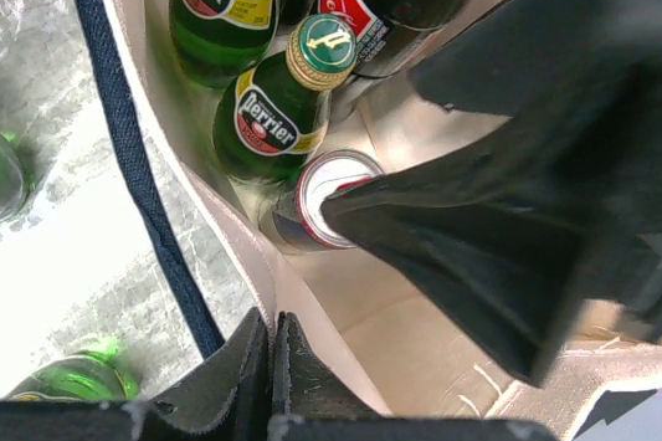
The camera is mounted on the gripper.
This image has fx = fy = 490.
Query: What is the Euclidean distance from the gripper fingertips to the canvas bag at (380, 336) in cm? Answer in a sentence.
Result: I'd put it at 23.1 centimeters.
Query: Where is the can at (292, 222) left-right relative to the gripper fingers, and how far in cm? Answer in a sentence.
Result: That's 0.3 centimeters to the right.
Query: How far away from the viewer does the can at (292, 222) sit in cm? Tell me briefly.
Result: 26.2 centimeters or so.
